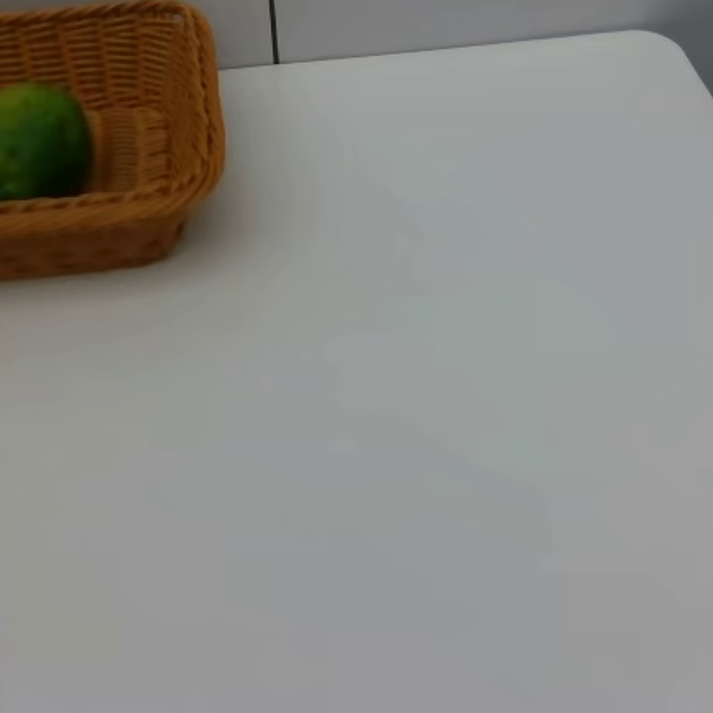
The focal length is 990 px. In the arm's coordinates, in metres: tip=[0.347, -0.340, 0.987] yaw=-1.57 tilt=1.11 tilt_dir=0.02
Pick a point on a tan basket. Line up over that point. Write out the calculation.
Tan basket: pixel (17, 237)
Where the gripper would land: below the image
Error right in the image ≈ -0.162 m
Error up in the image ≈ 0.293 m
Image right, in the arm's axes = (cos(yaw), sin(yaw)) = (cos(-1.57), sin(-1.57)) = (0.001, -1.000)
Image up, in the arm's axes = (-sin(yaw), cos(yaw)) = (1.000, 0.001)
Move = error right · image right + error up · image up = -0.162 · (0.001, -1.000) + 0.293 · (1.000, 0.001) = (0.293, 0.162) m
Goal = tip + move = (0.347, -0.340) + (0.293, 0.162) = (0.640, -0.178) m
Distance to move = √(0.293² + 0.162²) = 0.335 m
Lined up to begin with (within 0.02 m)? 0.335 ≥ 0.02, so no
